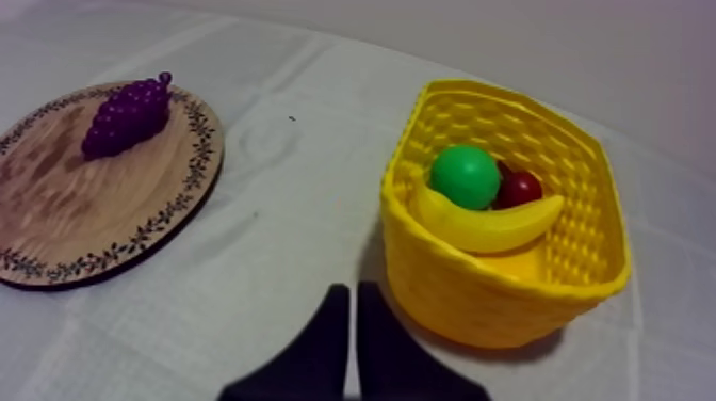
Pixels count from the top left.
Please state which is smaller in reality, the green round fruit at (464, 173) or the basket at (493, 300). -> The green round fruit
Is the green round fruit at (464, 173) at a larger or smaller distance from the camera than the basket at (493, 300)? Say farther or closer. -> Farther
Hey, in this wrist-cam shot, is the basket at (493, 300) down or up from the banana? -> Down
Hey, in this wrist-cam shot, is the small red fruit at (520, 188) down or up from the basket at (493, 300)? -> Up
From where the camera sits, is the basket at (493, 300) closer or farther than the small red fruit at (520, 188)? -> Closer
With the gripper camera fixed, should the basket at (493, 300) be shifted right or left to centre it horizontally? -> Left
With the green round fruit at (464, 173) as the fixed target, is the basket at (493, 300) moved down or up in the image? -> Up
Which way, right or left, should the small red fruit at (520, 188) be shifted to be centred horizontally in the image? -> Left
